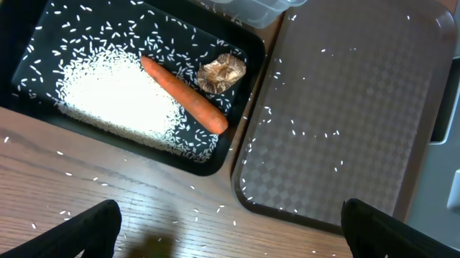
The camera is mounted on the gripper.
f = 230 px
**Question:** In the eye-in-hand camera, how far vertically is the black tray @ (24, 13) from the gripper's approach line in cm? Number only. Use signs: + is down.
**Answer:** -7.5

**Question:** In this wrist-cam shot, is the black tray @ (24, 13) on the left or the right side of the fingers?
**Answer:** left

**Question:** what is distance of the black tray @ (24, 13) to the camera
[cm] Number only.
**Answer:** 25.5

